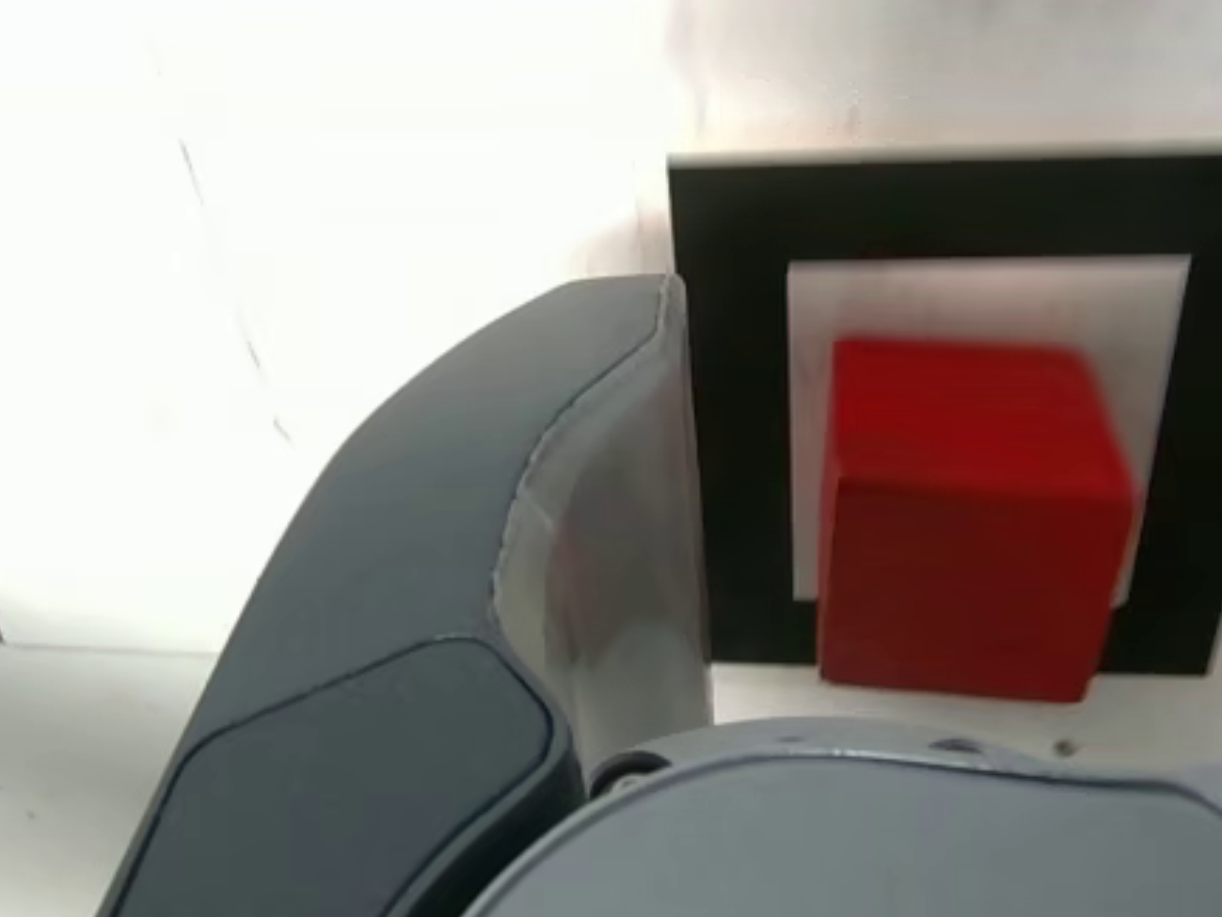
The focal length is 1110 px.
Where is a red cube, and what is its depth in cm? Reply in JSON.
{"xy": [977, 506], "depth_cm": 14.9}
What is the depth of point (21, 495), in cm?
22.3
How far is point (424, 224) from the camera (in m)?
0.180
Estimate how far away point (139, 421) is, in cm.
20.9
